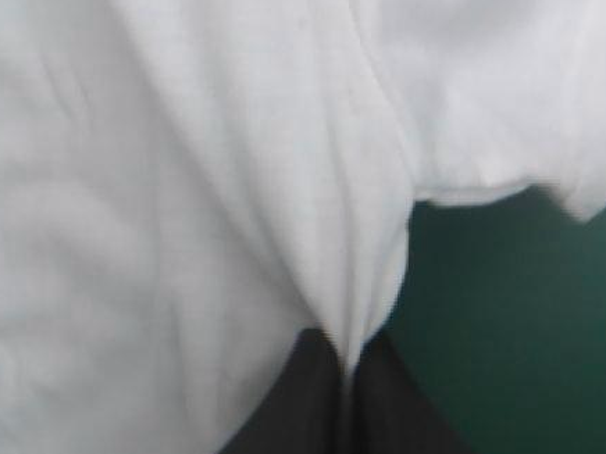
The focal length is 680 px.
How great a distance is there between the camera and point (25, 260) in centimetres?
18.7

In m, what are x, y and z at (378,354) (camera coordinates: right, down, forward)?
(0.012, 0.020, 0.107)

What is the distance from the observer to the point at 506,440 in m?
0.198

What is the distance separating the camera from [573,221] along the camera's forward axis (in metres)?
0.179

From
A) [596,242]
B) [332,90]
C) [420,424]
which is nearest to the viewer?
[420,424]

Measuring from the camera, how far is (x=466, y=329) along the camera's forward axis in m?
0.190

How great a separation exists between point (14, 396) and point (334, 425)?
13.1cm

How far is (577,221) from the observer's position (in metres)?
0.179

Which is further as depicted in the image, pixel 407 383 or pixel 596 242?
pixel 596 242

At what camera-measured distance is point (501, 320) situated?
0.618 ft

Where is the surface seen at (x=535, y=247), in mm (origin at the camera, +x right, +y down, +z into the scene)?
(62, 6, 182)

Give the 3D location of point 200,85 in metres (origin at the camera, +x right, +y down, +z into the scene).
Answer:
(-0.021, -0.029, 0.141)

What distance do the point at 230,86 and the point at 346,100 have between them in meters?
0.024

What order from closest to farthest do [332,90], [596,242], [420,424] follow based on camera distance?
[420,424] < [332,90] < [596,242]

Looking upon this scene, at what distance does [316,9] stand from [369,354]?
7.1 cm

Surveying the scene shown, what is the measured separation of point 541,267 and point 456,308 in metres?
0.025

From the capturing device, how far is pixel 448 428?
0.085 meters

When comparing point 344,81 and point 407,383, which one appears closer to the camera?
point 407,383

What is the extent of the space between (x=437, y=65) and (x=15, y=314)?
0.130 metres

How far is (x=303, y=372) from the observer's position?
10.1 cm

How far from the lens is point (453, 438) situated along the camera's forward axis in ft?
0.273

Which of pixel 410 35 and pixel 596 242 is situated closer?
pixel 410 35
